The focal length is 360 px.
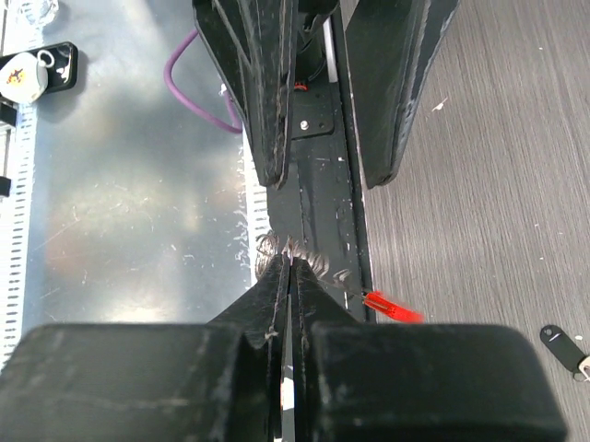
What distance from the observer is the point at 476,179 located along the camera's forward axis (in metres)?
0.392

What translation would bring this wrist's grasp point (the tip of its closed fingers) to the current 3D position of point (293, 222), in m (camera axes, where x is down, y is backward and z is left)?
(-0.016, -0.278, 0.001)

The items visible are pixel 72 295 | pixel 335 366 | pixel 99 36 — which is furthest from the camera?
pixel 99 36

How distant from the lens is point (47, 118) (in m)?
0.546

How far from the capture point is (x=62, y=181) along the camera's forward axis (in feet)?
1.694

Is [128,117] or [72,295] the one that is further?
[128,117]

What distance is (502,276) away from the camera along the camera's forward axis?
0.369 metres

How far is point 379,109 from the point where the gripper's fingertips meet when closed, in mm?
70

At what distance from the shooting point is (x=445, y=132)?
40.9 centimetres

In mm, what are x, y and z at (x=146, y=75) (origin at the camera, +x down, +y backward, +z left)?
(-210, -518, 218)

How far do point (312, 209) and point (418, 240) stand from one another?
124 mm

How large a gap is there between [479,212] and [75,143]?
0.550 meters

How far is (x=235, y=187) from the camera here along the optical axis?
45.3 cm

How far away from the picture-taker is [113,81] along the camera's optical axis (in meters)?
0.530

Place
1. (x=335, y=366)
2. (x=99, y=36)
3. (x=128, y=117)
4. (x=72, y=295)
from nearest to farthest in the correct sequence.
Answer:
1. (x=335, y=366)
2. (x=72, y=295)
3. (x=128, y=117)
4. (x=99, y=36)

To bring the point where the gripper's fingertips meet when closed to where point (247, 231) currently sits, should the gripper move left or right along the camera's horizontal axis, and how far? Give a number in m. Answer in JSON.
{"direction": "left", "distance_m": 0.057}

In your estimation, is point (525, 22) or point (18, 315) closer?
point (525, 22)

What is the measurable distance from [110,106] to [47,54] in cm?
13.7

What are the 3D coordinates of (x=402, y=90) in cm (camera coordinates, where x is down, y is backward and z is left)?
(-4.2, -11.7, -3.4)

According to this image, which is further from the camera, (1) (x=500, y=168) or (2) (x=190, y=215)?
(2) (x=190, y=215)

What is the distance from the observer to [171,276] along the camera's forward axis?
450mm

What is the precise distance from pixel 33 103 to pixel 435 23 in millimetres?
648

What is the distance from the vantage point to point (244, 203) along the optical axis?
446 mm

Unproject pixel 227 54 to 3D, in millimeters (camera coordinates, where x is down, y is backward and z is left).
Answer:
(-63, -137, 26)

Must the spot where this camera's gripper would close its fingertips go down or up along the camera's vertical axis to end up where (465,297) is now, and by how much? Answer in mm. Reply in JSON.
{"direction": "down", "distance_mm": 62}

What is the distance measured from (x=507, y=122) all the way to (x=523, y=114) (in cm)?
1.8

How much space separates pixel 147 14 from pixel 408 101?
56.7 centimetres
